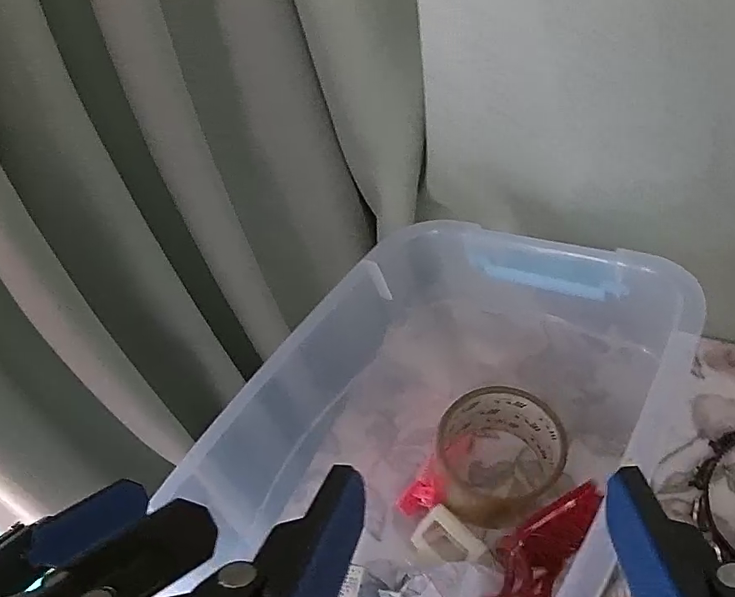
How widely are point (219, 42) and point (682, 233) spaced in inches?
14.16

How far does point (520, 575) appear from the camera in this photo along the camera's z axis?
246mm

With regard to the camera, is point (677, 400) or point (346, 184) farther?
point (346, 184)

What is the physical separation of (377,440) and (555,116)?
297mm

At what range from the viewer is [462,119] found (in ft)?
1.060

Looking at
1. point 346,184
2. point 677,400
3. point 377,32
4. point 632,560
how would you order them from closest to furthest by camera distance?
point 632,560
point 677,400
point 377,32
point 346,184

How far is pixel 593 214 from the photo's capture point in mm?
322

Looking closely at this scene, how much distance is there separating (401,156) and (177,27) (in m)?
0.200

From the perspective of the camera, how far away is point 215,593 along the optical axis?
0.247 feet

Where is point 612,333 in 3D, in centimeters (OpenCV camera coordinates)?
(15.0, 2.1, 28.9)

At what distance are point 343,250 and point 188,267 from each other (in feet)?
0.490

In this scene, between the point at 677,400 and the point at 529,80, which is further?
the point at 529,80

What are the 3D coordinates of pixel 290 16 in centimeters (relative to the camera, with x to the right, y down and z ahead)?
(-6.8, -21.1, 34.3)

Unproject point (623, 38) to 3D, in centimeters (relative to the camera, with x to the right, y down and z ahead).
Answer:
(12.8, -14.3, 22.4)

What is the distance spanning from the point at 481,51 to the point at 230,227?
220 millimetres

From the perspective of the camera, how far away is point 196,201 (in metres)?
0.362

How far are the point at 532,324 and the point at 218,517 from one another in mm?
236

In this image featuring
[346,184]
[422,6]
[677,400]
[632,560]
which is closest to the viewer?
[632,560]

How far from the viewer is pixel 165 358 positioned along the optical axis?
375 millimetres

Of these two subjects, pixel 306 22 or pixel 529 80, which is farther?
pixel 306 22

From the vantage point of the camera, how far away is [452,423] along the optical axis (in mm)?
333

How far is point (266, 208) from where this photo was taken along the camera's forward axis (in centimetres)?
42.1

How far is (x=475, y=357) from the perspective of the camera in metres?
0.395
